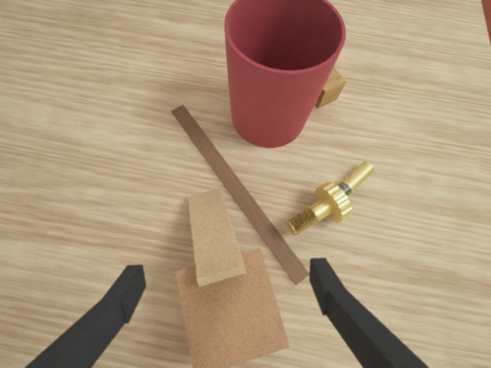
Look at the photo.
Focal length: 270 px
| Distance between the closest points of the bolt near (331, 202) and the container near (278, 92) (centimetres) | 7 |
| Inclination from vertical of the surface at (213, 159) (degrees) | 90 |
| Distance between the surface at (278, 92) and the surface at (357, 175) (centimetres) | 16 |
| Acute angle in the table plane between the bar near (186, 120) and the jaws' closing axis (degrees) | 57 |
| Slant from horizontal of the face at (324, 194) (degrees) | 89 |
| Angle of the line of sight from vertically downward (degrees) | 21 |
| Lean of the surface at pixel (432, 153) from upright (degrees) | 90 |
